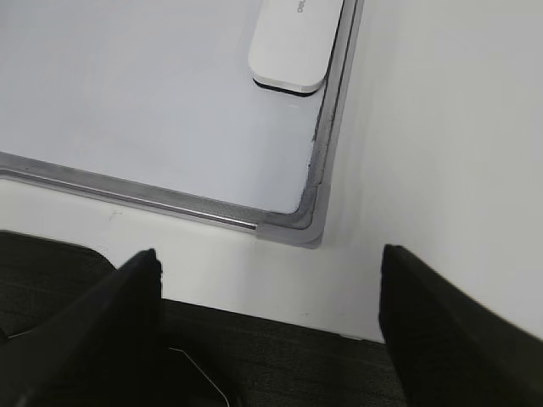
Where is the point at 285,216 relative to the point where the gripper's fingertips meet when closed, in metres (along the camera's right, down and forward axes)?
(0.010, -0.005, 0.176)

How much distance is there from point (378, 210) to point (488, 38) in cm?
18.5

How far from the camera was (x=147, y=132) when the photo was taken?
32.5 cm

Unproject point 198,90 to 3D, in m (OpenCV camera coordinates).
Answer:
(-0.061, -0.079, 0.337)

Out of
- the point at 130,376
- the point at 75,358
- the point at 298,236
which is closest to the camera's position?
the point at 75,358

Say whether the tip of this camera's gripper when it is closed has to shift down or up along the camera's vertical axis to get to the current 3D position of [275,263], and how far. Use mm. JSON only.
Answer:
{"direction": "down", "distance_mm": 29}

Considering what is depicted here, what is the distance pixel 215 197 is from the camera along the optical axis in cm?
30.6

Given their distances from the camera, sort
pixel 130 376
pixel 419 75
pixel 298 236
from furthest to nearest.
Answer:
1. pixel 419 75
2. pixel 298 236
3. pixel 130 376

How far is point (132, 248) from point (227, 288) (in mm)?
76

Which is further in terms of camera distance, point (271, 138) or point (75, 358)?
point (271, 138)

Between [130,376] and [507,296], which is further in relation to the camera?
[507,296]

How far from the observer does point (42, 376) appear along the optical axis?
0.211 feet

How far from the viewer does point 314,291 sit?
0.959ft

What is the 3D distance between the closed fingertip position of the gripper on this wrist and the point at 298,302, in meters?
0.178

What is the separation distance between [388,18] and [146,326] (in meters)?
0.343

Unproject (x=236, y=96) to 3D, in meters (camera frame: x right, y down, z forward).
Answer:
(-0.030, -0.074, 0.334)

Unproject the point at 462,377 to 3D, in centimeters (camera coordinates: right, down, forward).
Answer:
(3.3, 3.3, 7.3)

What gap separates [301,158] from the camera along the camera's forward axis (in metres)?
0.315

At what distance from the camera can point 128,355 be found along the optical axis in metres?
0.096

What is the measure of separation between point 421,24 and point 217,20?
176 millimetres

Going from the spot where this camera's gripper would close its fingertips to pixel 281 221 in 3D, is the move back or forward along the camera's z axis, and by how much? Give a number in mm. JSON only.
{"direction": "forward", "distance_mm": 174}

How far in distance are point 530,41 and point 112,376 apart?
1.327 feet

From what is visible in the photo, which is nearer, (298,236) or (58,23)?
(298,236)

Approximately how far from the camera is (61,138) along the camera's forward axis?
323 mm

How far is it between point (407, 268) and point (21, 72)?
1.176 ft

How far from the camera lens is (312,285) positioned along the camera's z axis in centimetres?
29.4

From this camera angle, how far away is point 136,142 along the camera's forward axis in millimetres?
322
